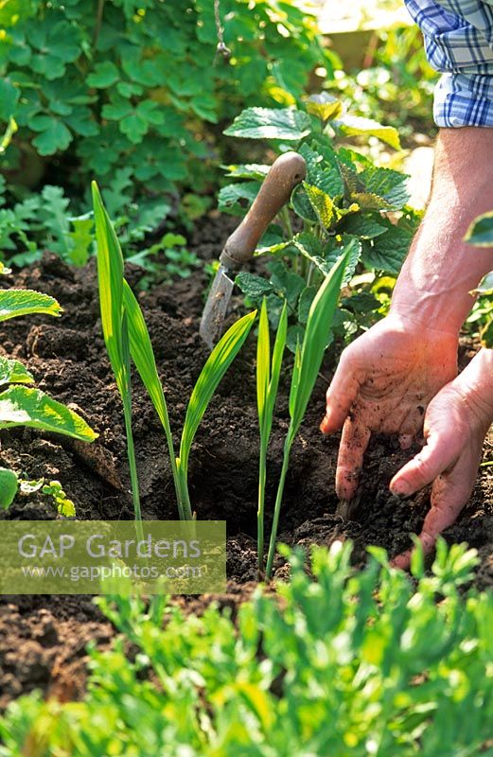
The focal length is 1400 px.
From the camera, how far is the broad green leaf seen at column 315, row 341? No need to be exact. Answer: Roughly 127cm from the viewpoint.
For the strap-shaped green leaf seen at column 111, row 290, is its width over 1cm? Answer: Yes
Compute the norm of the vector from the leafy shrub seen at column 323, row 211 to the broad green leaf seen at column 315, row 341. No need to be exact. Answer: The distance is about 34cm.
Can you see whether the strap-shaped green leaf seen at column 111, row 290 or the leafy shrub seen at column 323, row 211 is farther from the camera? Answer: I think the leafy shrub.
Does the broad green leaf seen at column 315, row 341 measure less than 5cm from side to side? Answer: Yes
